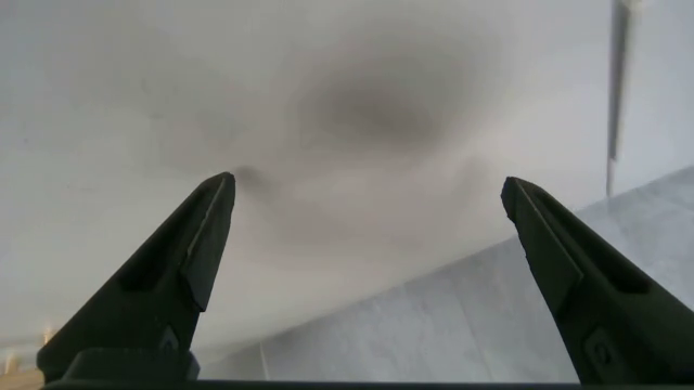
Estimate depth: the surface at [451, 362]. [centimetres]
64.8 cm
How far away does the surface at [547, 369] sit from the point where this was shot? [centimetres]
56.0 cm
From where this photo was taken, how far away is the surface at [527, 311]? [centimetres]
58.9 cm
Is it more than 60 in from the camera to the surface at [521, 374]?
no
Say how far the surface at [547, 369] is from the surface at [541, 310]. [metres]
0.091 m
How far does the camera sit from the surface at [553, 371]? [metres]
0.554 m
